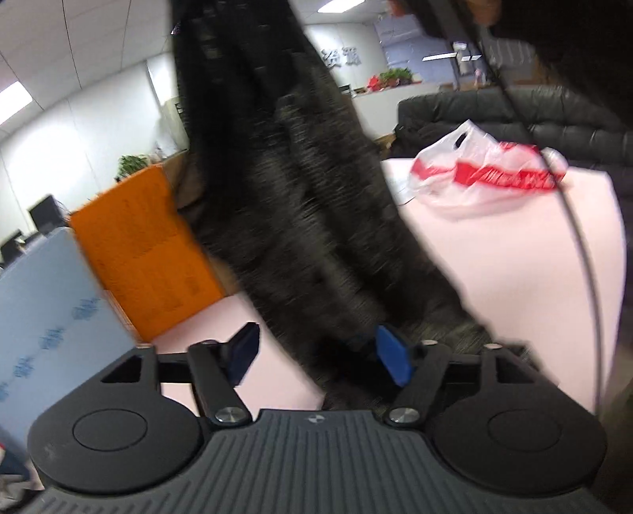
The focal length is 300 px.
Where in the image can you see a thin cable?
[573,221]

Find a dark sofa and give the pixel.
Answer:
(514, 110)

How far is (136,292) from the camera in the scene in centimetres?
43.3

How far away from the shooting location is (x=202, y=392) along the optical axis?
0.228ft

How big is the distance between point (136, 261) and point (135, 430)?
46.2 cm

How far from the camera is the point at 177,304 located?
476mm

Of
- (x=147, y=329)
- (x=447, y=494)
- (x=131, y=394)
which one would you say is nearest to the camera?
(x=447, y=494)

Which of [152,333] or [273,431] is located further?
[152,333]

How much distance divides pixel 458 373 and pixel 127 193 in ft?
1.607

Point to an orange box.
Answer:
[143, 245]

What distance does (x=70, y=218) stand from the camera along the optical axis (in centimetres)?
34.1

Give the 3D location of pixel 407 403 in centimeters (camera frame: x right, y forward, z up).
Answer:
(2.2, 6.6, -3.5)

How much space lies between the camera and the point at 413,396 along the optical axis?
69 millimetres

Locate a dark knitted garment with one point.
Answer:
(292, 197)

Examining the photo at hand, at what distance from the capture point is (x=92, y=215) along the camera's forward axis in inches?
14.28

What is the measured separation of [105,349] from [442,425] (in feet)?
1.598

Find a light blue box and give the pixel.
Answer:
[47, 316]

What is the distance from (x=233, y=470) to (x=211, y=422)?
1.7cm

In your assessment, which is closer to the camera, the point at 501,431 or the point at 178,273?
the point at 501,431

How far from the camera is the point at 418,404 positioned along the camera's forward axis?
2.56 inches

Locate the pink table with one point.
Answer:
(514, 269)

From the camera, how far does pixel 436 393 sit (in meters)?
0.070

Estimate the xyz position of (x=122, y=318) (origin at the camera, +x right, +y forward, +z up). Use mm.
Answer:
(-317, 395, -86)
